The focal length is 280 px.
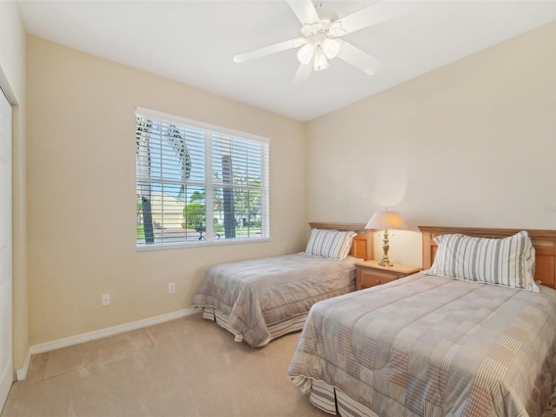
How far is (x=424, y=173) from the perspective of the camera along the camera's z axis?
3.19m

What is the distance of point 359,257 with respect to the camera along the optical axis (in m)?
3.77

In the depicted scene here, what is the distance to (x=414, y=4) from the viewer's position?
1.53 meters

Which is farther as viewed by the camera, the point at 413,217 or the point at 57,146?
the point at 413,217

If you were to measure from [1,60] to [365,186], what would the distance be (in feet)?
11.6

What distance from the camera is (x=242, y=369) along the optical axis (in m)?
2.17

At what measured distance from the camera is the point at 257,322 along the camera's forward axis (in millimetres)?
2475

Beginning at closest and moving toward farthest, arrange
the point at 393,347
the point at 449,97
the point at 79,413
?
1. the point at 393,347
2. the point at 79,413
3. the point at 449,97

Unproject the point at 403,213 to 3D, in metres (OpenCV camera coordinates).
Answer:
(1.46, 0.06, 3.36)

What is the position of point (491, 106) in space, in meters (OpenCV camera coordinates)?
(1.99, -0.96, 2.72)

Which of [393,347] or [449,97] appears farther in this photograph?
[449,97]

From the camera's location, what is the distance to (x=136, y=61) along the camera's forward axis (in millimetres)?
2777

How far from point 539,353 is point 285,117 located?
149 inches

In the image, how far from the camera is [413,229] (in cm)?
329

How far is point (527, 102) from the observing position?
2.54m

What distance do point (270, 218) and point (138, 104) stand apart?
220 centimetres

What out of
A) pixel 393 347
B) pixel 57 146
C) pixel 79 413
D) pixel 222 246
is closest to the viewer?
pixel 393 347

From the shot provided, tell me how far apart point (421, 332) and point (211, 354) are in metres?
1.69

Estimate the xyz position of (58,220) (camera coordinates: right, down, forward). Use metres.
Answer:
(-1.98, 0.11, 2.46)

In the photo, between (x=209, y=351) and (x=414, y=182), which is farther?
(x=414, y=182)

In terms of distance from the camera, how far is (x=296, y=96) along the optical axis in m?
3.64

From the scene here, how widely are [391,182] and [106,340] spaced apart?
349 cm

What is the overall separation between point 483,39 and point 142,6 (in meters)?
2.89
